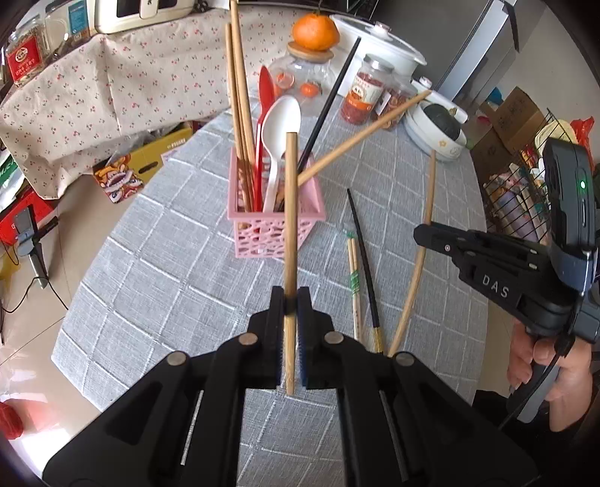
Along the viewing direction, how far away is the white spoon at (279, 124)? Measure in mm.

178 mm

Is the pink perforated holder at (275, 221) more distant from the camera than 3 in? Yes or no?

yes

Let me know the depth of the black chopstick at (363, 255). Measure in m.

0.290 m

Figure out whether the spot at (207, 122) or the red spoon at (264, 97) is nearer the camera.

the red spoon at (264, 97)

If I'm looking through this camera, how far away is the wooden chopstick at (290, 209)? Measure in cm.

11.4 cm

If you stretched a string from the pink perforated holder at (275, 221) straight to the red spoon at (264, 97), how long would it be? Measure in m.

0.101 m

